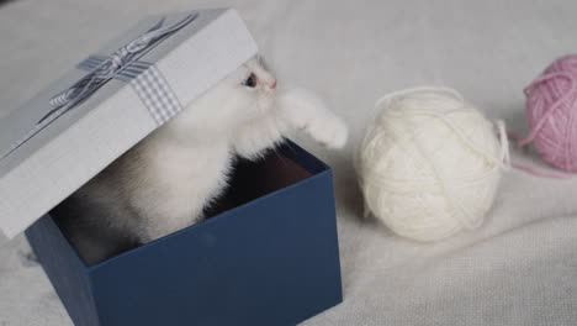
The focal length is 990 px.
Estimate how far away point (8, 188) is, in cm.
48.5
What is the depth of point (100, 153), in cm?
48.8
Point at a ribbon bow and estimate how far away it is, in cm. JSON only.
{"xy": [115, 64], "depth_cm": 53.3}
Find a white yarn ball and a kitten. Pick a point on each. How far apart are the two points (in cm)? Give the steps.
White yarn ball: at (430, 163), depth ≈ 59.6 cm
Kitten: at (190, 163), depth ≈ 54.9 cm
Difference across the image ≈ 14.1 cm
Depth difference = 59.6 - 54.9 = 4.7 cm
Straight-line distance = √(difference across the image² + depth difference²) = √(14.1² + 4.7²) = 14.9 cm
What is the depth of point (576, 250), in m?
0.608
